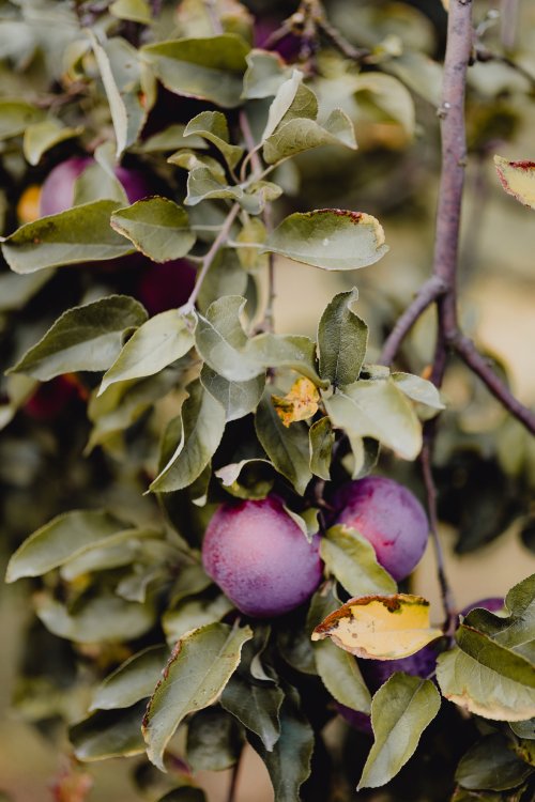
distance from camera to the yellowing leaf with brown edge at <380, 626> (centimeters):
60.0
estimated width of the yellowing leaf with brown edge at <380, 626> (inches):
1.2
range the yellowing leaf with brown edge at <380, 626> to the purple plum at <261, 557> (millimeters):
69
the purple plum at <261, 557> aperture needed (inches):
2.5
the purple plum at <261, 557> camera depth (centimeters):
63.0
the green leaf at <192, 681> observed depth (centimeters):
61.3
